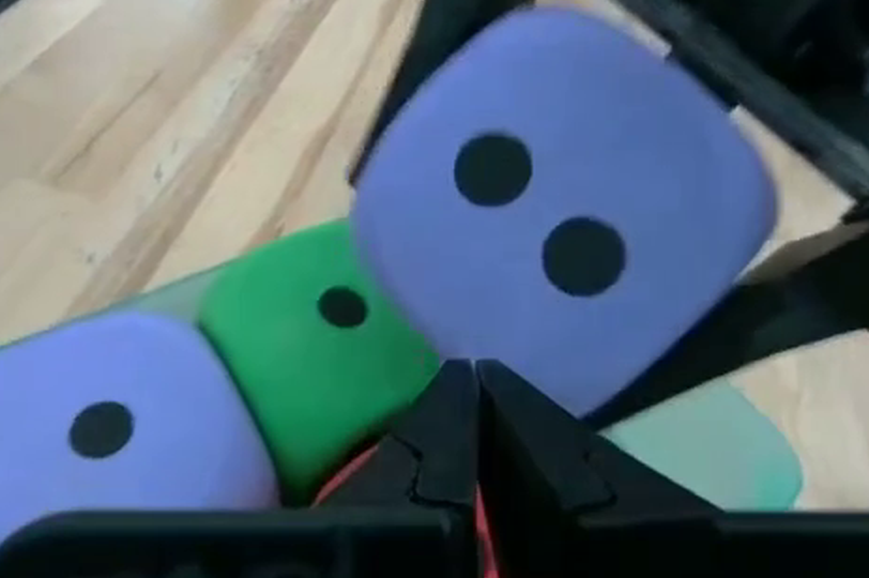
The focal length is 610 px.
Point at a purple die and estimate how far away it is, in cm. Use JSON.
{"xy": [565, 211], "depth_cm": 13.2}
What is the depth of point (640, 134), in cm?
12.7
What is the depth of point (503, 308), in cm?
13.5
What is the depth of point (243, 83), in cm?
39.3
